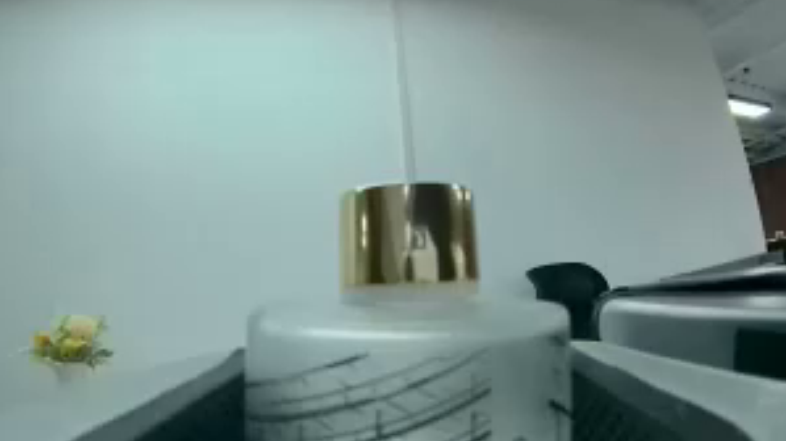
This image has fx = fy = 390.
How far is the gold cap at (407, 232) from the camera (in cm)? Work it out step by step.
Physical size ≈ 2.1 cm
Opposite edges: (405, 185), (410, 285)
Apparent size = √((410 - 405)² + (285 - 185)²) = 100 px
Distance = focal length · physical size / apparent size = 390 · 2.1 / 100 = 8.2 cm
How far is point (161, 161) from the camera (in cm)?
100.8
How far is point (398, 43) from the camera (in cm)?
133.0
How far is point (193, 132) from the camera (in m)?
1.056
